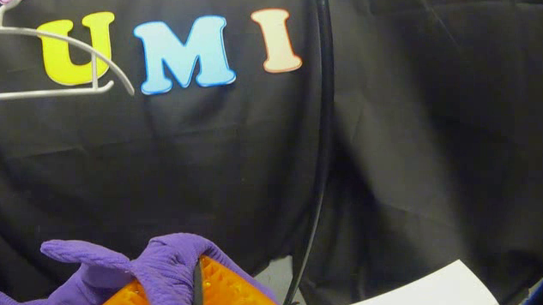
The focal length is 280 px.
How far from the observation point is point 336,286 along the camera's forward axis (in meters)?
1.100

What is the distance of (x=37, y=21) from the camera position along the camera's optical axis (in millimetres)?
663

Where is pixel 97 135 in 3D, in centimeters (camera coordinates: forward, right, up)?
(84.1, -61.8, 6.1)

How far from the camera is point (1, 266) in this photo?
68.3cm

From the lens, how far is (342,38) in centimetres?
105.8

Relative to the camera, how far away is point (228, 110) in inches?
40.54

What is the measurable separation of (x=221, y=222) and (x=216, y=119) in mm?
484

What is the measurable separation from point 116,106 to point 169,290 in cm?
94.6

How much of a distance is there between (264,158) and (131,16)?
0.832 m

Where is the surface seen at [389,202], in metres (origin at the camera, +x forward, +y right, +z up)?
(0.857, 0.403, -0.190)

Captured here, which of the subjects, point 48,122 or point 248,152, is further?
point 248,152

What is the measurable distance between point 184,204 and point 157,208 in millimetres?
107

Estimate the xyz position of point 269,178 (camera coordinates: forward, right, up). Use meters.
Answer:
(1.168, -0.004, -0.125)

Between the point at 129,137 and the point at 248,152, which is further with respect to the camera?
the point at 248,152

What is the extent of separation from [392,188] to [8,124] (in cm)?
139.6

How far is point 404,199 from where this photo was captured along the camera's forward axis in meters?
0.813

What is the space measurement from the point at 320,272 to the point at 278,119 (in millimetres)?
837

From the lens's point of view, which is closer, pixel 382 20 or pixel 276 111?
pixel 382 20

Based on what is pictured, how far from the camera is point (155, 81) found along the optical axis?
90.0 centimetres

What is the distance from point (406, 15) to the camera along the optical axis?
0.756 meters

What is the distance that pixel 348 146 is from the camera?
1.041 metres
